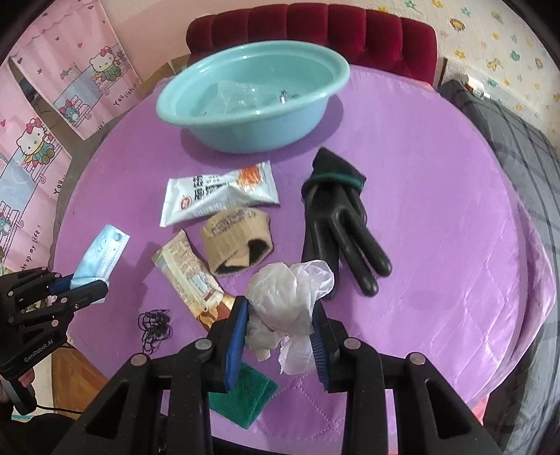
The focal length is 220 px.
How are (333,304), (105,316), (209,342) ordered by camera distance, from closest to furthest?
1. (209,342)
2. (333,304)
3. (105,316)

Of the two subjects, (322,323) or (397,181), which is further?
(397,181)

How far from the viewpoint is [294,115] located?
22.1 centimetres

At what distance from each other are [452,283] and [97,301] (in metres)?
0.350

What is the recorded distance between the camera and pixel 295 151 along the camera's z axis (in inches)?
11.10

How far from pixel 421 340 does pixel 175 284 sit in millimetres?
248

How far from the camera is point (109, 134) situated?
38.8cm

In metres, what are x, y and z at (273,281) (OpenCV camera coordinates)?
(-0.003, 0.028, 0.114)

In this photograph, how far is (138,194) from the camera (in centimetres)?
28.9

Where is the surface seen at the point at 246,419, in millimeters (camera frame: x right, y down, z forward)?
(-30, 171, 141)

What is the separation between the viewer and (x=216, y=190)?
229 mm

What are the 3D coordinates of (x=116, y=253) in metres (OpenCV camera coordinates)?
(-0.154, 0.021, 0.165)

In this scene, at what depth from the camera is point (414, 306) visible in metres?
0.174

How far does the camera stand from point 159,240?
250 mm

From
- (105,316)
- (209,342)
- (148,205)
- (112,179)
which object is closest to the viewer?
(209,342)

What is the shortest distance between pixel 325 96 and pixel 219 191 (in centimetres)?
15.0

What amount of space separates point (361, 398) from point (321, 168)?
0.655ft

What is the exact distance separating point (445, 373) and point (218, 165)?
0.371 metres

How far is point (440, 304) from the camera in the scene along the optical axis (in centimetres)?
16.8

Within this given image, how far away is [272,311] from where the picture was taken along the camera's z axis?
104 mm

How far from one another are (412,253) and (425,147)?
175mm

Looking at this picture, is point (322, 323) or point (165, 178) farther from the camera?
point (165, 178)

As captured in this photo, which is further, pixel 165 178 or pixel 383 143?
pixel 165 178
